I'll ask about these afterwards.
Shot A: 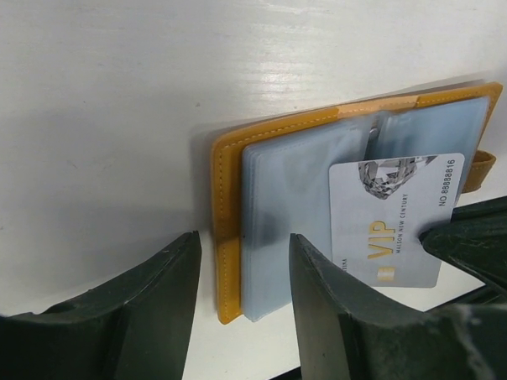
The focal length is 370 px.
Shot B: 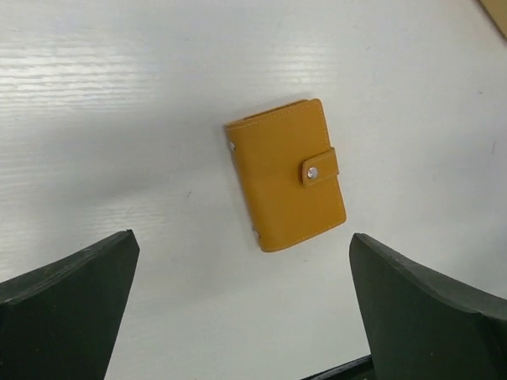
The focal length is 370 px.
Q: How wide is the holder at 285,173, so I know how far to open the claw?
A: approximately 7.8 cm
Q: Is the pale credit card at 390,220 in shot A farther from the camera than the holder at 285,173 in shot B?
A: nope
